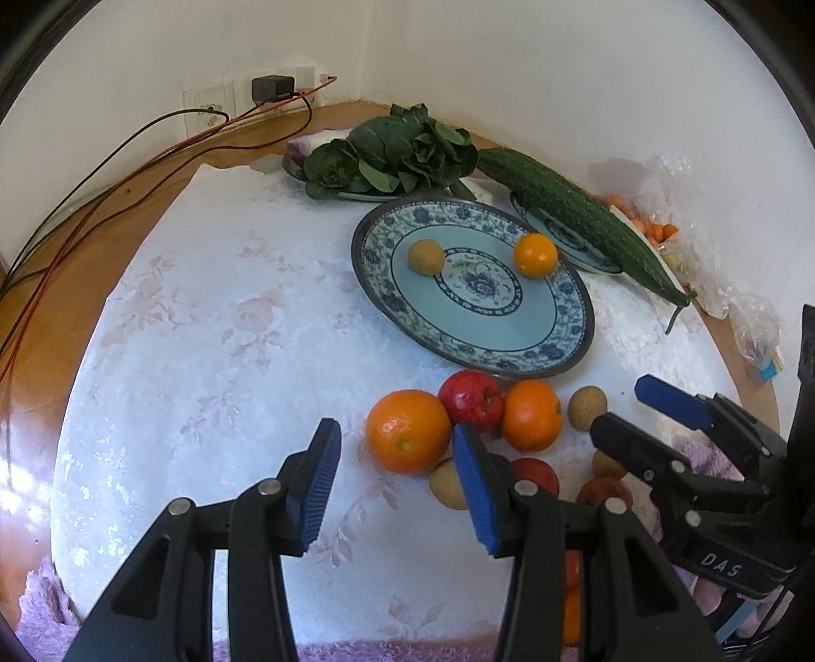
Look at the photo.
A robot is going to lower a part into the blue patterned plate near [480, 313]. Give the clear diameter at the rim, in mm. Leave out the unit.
164
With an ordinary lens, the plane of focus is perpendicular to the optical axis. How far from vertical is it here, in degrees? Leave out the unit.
50
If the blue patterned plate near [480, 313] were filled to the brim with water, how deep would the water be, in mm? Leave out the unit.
14
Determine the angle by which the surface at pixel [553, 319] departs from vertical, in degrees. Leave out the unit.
80
